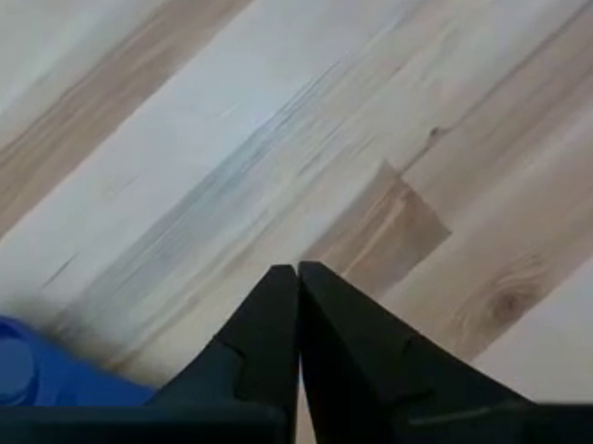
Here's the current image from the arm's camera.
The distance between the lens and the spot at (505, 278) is 10 inches.
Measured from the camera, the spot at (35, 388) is 10 inches away.
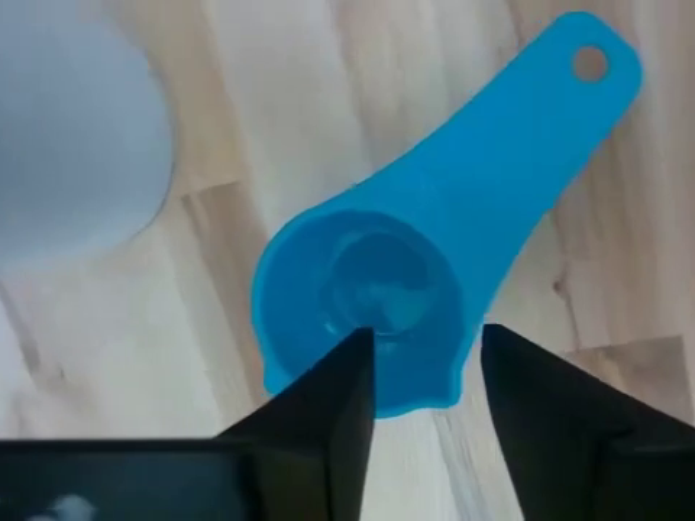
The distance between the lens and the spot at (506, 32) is 6 inches.
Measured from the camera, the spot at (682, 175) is 5 inches away.
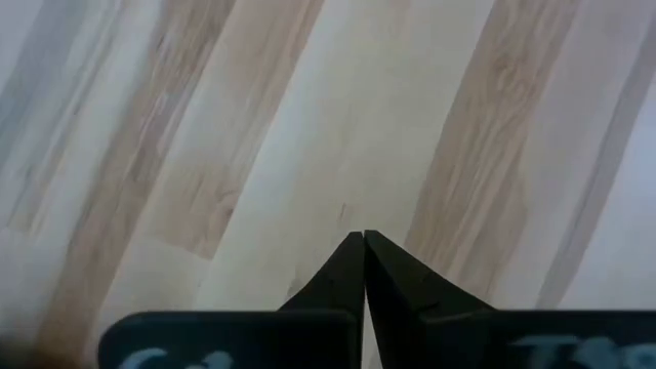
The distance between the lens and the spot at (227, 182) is 7 inches.
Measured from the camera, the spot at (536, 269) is 7 inches away.
